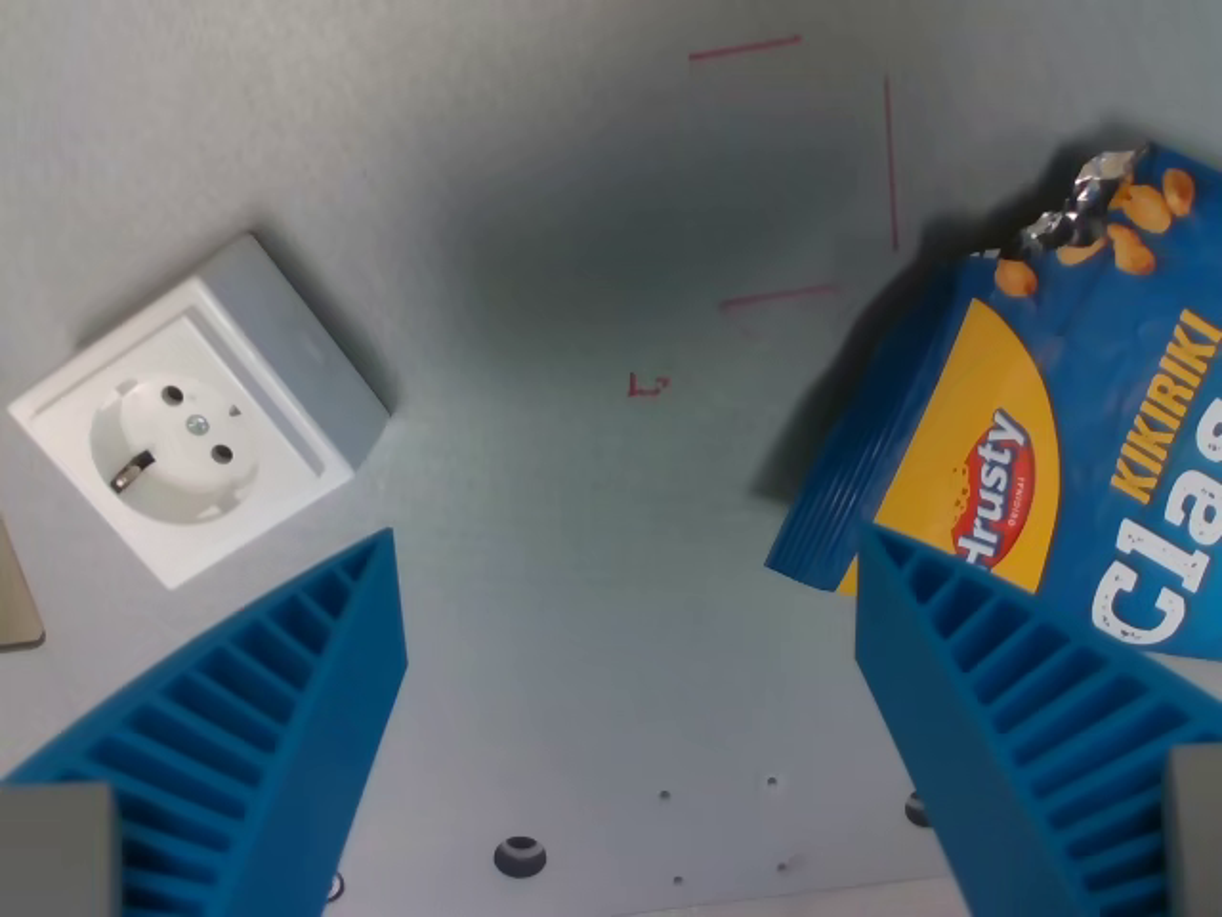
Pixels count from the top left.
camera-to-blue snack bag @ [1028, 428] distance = 0.308 m.
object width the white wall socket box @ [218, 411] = 0.072 m.
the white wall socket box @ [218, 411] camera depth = 0.294 m.
